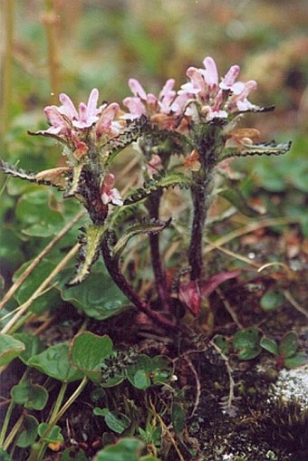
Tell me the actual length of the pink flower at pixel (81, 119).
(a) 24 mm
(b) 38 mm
(a) 24 mm
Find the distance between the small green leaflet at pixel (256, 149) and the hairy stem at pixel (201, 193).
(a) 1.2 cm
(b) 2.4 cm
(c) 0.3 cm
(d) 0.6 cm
(b) 2.4 cm
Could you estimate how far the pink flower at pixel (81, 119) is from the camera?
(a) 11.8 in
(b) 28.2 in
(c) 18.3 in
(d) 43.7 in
(a) 11.8 in
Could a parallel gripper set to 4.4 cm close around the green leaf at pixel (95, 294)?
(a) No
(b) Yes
(b) Yes
